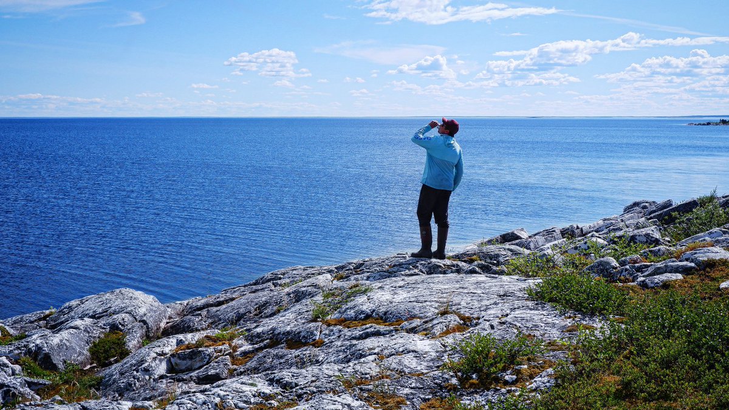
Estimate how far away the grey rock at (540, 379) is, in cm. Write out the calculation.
Edges: (527, 389), (554, 371)
Actual size ≈ 39.4 cm
Size in the image = √((554 - 527)² + (389 - 371)²) = 32 px
Focal length ≈ 510 px
Distance = focal length × actual size / size in the image = 510 × 39.4 / 32 = 627.9 cm
